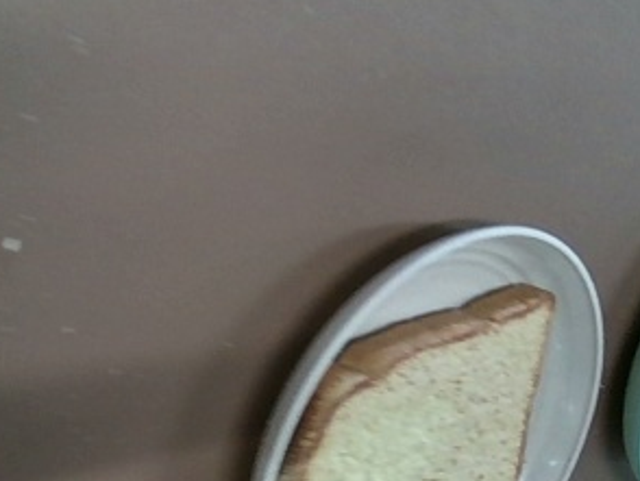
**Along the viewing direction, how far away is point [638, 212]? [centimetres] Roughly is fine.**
44 cm.

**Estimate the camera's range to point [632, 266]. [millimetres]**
About 448 mm.

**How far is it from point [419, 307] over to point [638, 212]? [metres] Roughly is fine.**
Just about 0.16 m.

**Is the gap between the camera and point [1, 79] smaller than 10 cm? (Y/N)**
N

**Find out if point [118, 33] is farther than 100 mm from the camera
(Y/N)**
Y

